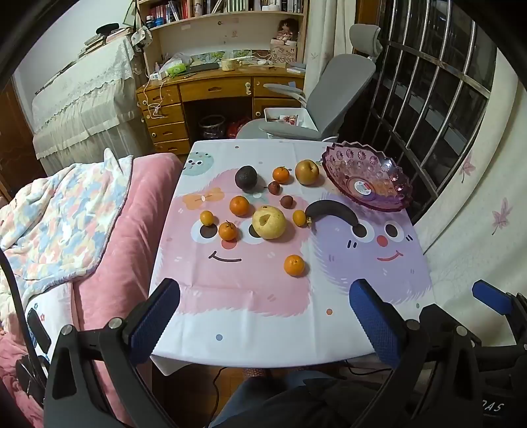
Thinking about their actual sizes, which is smaller, the tangerine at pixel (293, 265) or the dark avocado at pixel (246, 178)?
the tangerine
Taking the black banana as the fixed target, in which direction, right or left, must the dark avocado travel within the frame?
right
In image coordinates, must the tangerine move up or down to reach the apple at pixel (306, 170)?
up
The dark avocado stays where it is. Does the tangerine need to move up or down in the image to get there?
up
